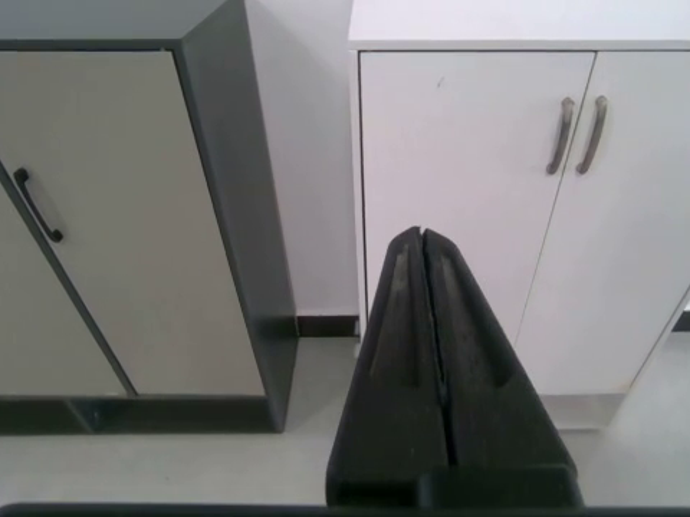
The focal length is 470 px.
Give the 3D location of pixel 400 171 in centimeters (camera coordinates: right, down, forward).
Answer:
(6.8, -10.5, 56.4)

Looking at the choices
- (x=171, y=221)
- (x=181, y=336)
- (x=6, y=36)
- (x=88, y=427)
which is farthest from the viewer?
(x=88, y=427)

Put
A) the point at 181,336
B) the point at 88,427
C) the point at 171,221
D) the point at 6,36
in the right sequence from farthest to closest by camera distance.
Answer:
the point at 88,427 > the point at 181,336 > the point at 171,221 > the point at 6,36

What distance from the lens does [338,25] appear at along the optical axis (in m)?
0.72

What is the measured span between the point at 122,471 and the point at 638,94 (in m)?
1.07

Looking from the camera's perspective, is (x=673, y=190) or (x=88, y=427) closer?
(x=673, y=190)

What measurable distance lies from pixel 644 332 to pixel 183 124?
29.71 inches

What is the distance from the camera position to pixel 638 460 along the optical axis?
892 millimetres

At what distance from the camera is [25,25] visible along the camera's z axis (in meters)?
0.55

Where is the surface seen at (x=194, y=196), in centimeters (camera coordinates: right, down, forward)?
(-18.9, -8.0, 61.6)

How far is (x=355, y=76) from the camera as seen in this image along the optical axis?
49.6 centimetres

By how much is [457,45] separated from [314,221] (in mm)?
544

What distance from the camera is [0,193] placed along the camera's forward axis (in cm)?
62.7

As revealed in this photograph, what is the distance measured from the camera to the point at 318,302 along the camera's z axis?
1109 millimetres

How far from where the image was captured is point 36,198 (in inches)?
24.84

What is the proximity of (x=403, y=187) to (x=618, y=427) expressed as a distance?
0.77 m

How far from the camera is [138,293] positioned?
732 millimetres

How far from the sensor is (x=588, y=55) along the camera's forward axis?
465mm

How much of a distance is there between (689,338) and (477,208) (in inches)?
34.63

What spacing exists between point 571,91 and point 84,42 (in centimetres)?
51.7

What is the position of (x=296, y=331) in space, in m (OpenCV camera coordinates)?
(-0.112, 0.174, 1.134)

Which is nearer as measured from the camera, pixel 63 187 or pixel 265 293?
pixel 63 187

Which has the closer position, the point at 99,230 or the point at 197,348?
the point at 99,230
